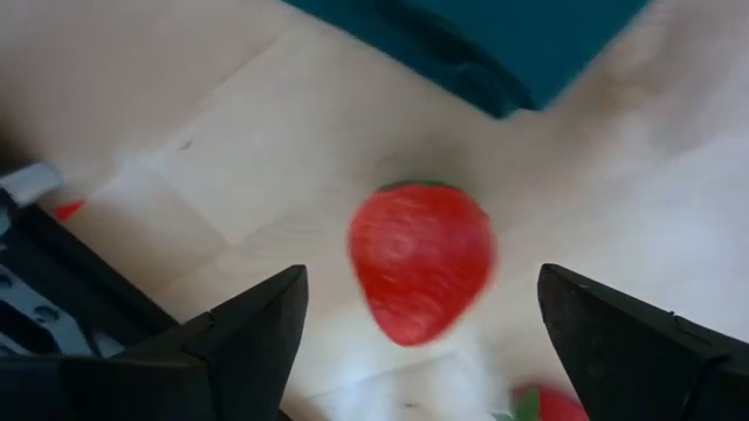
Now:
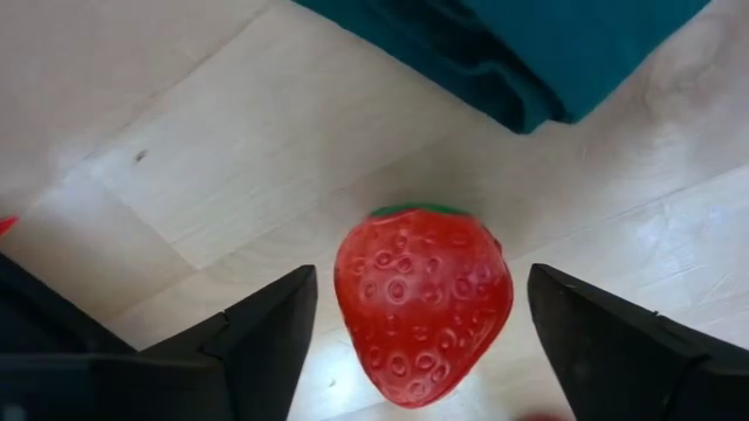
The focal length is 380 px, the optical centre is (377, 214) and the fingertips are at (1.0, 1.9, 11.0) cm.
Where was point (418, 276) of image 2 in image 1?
[416, 238]
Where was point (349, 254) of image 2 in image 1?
[360, 220]
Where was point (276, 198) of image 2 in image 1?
[297, 180]
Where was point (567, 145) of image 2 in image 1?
[543, 130]
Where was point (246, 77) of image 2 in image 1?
[275, 80]
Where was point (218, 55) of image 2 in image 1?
[253, 62]
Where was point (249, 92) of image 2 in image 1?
[277, 93]
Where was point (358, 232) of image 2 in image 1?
[368, 202]
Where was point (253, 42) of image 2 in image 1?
[282, 52]
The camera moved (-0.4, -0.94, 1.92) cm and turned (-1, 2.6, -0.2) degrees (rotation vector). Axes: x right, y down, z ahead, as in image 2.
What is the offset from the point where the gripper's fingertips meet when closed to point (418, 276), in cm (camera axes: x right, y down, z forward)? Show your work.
In image 1: (416, 238)
Lens distortion: small
With the camera's turn undone = (416, 238) rotated by (1, -2.6, 0.2) degrees = (399, 231)
Shift in y = 231 − 276 = -45 px
Pixels from centre = 231 − 214 = 17 px
Depth = (focal length × move down − pixels from centre × move ahead) ÷ shift = (380 × (-0.94) − 17 × 1.92) ÷ (-45) = (-357.2 − 32.64) ÷ (-45) = -389.84 ÷ (-45) = 8.7 cm
Right of the camera = (x − centre x) × depth ÷ focal length = (418 − 377) × 8.7 ÷ 380 = 0.9 cm
Down from the camera = (y − centre y) × depth ÷ focal length = (276 − 214) × 8.7 ÷ 380 = 1.4 cm
From the fingertips = (right, down, depth) − fingertips = (0.9, 1.4, 8.7) − (1.0, 1.9, 11.0) = (-0.1, -0.5, -2.3) cm
Between the fingers? maybe
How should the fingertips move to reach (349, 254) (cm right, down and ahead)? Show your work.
In image 1: (360, 220)
Lens distortion: small
With the camera's turn undone = (360, 220) rotated by (1, -2.6, 0.2) degrees = (343, 213)
Shift in y = 213 − 254 = -41 px
Pixels from centre = 213 − 214 = -1 px
Depth = (focal length × move down − pixels from centre × move ahead) ÷ shift = (380 × (-0.94) − (-1) × 1.92) ÷ (-41) = (-357.2 − (-1.92)) ÷ (-41) = -355.28 ÷ (-41) = 8.7 cm
Right of the camera = (x − centre x) × depth ÷ focal length = (349 − 377) × 8.7 ÷ 380 = -0.6 cm
Down from the camera = (y − centre y) × depth ÷ focal length = (254 − 214) × 8.7 ÷ 380 = 0.9 cm
From the fingertips = (right, down, depth) − fingertips = (-0.6, 0.9, 8.7) − (1.0, 1.9, 11.0) = (-1.6, -1.0, -2.3) cm
Between the fingers? maybe
